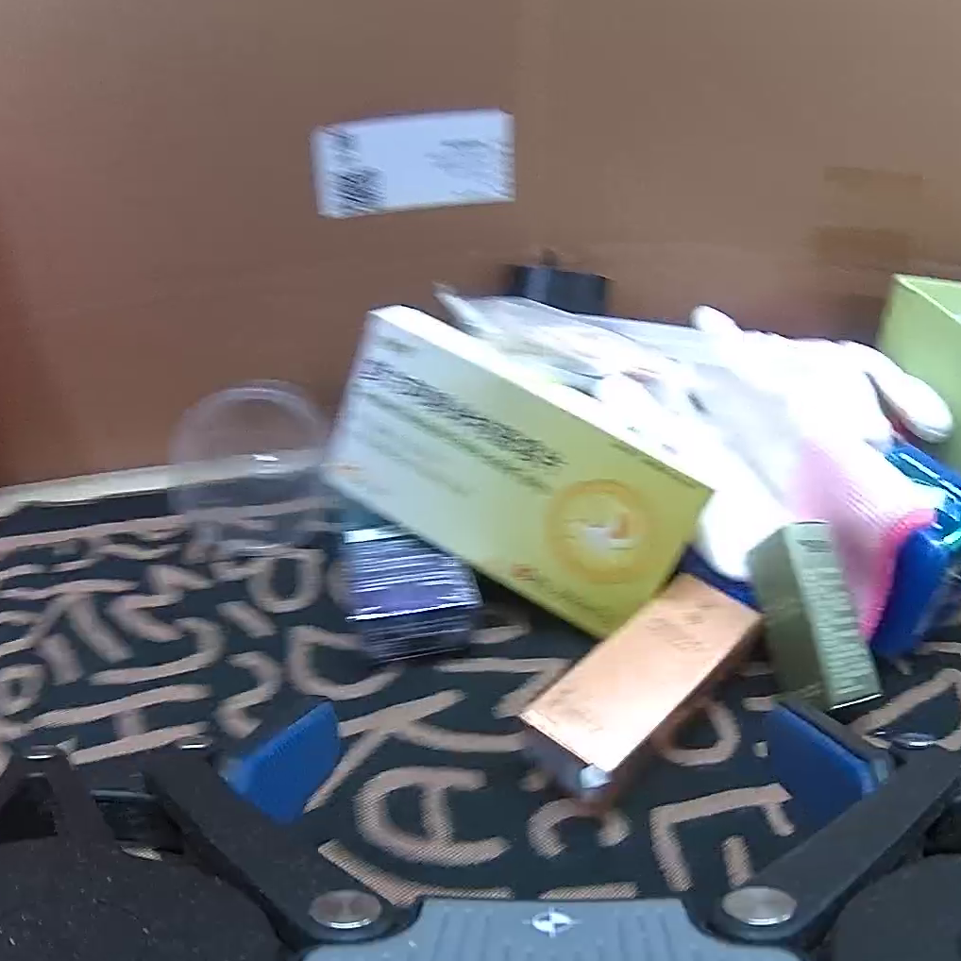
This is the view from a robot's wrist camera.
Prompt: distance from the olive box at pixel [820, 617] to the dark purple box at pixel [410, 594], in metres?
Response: 0.128 m

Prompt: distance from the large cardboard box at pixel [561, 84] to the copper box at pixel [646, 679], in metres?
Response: 0.237 m

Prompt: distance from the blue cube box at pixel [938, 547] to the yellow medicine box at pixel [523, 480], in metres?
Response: 0.135 m

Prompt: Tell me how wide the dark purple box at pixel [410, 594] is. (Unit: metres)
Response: 0.048 m

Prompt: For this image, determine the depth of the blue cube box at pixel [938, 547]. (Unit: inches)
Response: 7.9 in

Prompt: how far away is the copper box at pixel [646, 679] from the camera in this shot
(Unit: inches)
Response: 7.7 in

